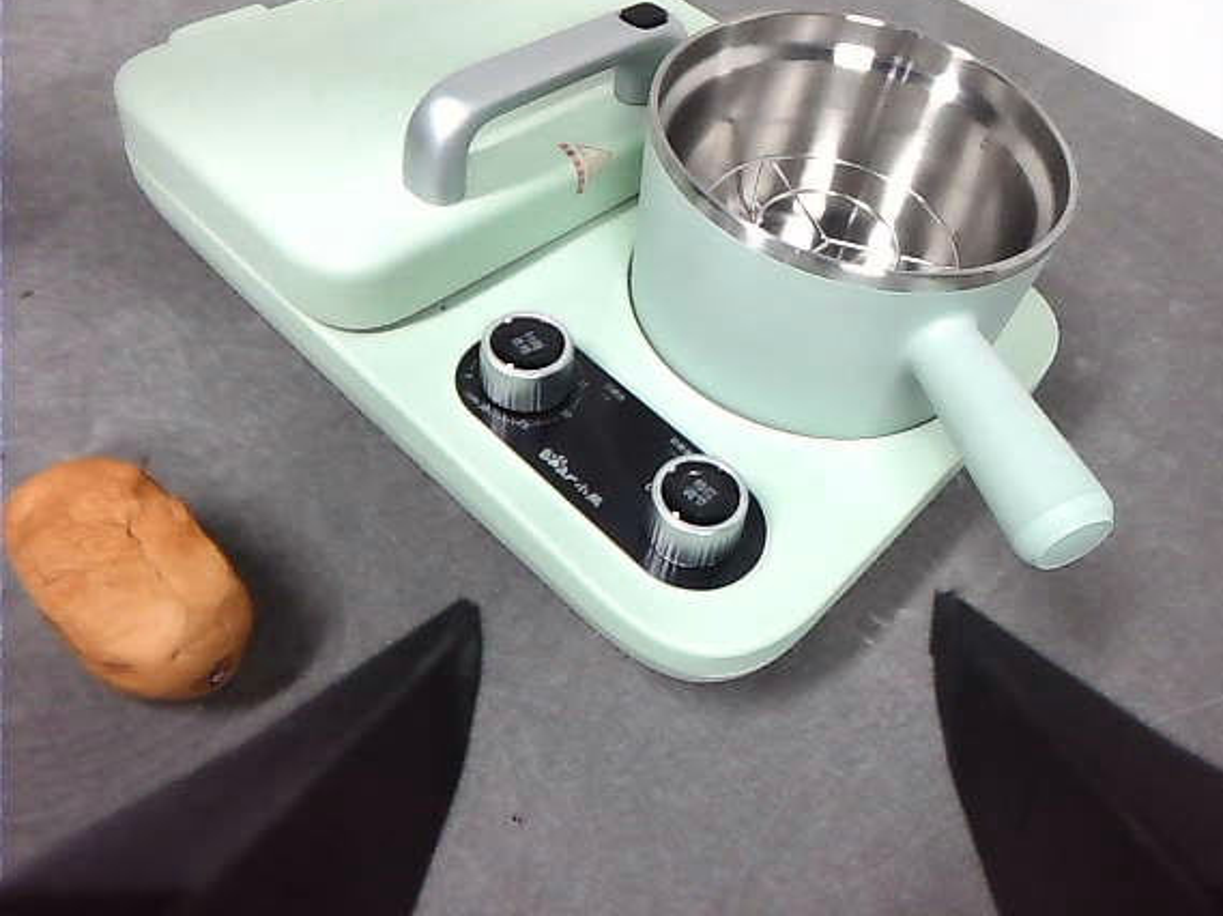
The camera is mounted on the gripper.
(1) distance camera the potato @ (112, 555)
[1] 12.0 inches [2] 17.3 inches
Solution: 1
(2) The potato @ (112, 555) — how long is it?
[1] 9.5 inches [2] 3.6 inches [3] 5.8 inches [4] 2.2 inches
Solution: 2
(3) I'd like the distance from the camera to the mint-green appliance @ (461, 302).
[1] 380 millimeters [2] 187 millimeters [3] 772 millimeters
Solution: 1
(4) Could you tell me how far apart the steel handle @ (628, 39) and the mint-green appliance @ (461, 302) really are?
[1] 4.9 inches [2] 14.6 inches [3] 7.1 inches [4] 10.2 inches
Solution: 1
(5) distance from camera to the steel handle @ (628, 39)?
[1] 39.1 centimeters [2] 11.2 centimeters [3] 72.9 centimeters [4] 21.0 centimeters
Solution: 1
